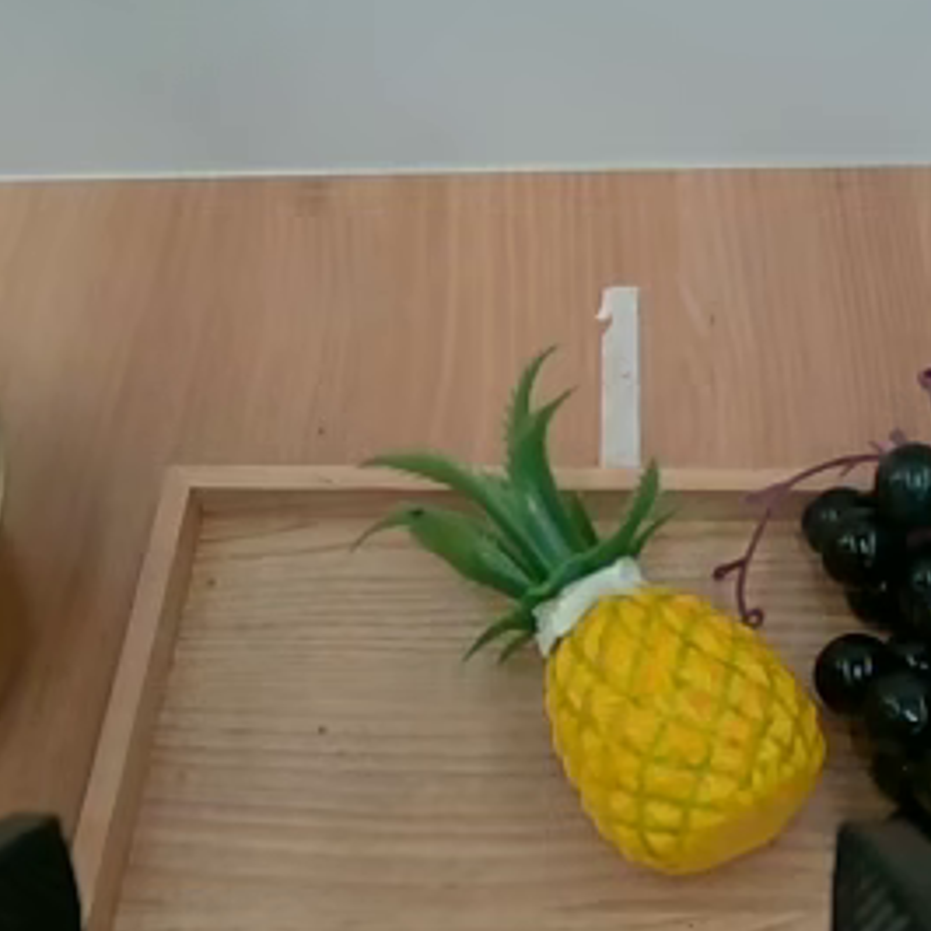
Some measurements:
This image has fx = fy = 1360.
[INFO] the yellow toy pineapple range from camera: 29.3 cm
